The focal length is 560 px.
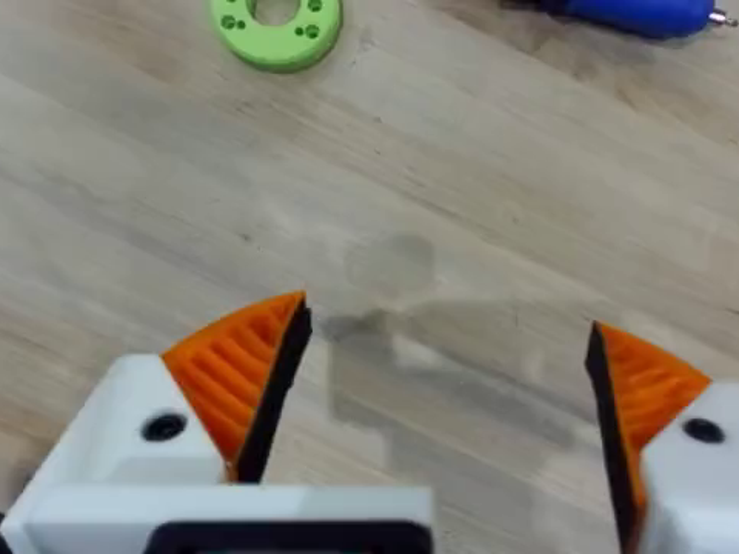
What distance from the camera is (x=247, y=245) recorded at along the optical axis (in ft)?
1.358

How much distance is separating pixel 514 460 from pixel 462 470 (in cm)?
3.8

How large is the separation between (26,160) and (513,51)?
360 mm

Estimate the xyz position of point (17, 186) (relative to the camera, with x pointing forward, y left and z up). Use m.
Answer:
(0.424, 0.248, 0.064)

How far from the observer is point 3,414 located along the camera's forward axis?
417 millimetres

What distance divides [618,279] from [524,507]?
178 millimetres

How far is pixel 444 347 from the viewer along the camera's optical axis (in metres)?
0.403

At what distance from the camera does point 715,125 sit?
0.400 m

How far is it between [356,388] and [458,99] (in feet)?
0.736

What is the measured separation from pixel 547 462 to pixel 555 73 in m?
0.287

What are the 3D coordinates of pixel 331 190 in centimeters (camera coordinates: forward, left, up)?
(41.2, 2.7, 6.3)

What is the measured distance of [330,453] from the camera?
40.4 cm

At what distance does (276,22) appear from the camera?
0.415m

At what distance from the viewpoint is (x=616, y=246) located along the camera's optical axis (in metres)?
0.399

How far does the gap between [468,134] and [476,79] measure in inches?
1.67

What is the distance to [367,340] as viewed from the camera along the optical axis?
406 millimetres

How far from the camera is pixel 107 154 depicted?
422mm

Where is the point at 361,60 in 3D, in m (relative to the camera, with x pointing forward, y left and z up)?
(0.416, 0.006, 0.160)
